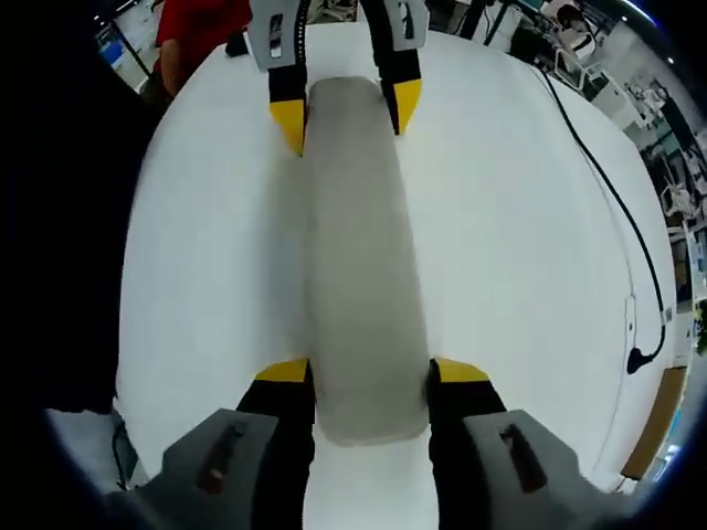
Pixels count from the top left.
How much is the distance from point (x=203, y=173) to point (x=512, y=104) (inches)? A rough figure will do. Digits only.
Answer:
13
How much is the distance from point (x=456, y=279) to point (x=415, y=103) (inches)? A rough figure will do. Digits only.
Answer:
5
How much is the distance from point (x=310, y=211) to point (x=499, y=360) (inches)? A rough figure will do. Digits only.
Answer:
6
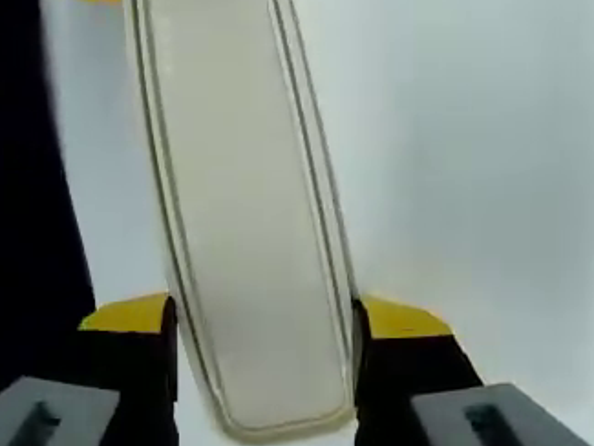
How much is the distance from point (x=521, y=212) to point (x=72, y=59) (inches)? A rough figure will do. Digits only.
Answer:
9
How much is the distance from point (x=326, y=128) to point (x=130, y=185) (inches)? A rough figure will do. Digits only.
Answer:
4
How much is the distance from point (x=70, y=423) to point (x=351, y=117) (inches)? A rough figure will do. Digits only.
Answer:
4
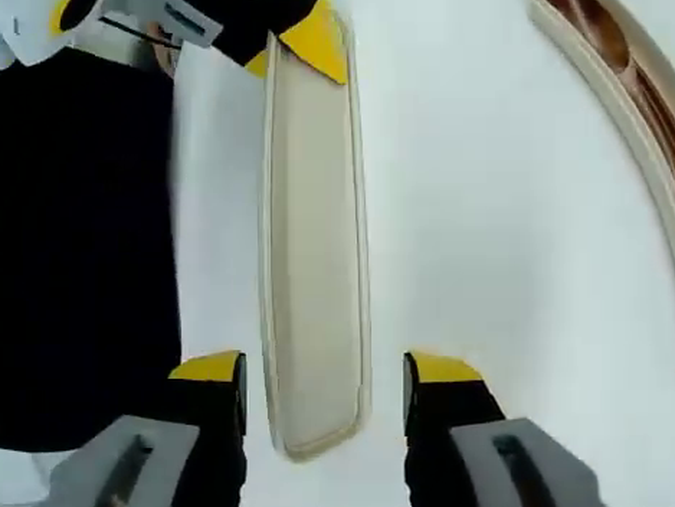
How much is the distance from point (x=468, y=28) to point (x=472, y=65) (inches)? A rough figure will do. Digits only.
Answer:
1
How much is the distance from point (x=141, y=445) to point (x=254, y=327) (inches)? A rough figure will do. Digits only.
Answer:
5
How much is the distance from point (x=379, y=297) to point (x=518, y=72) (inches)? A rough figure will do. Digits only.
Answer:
5
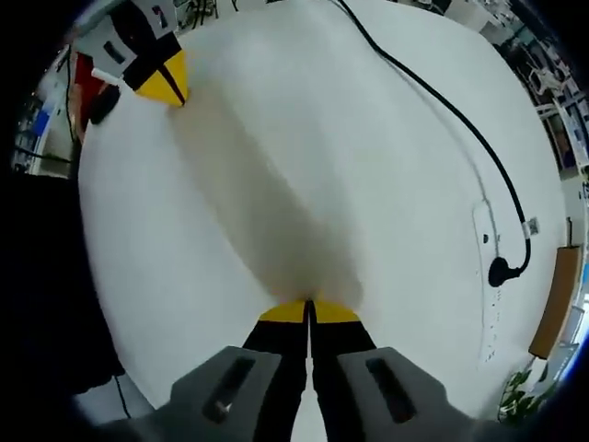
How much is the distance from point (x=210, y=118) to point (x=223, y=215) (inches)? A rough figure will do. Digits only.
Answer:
4
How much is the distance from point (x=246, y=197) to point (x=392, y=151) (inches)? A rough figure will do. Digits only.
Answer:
5
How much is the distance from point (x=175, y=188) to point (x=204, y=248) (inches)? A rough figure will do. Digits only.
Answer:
3
